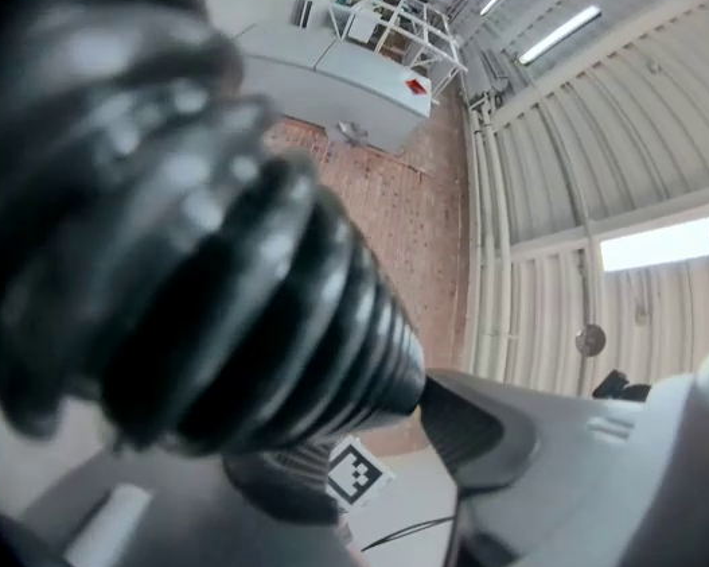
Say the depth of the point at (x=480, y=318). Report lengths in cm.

158.9 centimeters

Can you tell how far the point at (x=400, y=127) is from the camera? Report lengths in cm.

127.4 centimeters

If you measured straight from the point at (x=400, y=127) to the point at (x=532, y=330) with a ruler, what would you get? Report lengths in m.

2.036 meters

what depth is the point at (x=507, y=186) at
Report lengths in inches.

70.9 inches

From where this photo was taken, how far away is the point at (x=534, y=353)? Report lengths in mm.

1301 millimeters

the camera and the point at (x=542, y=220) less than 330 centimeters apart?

Yes

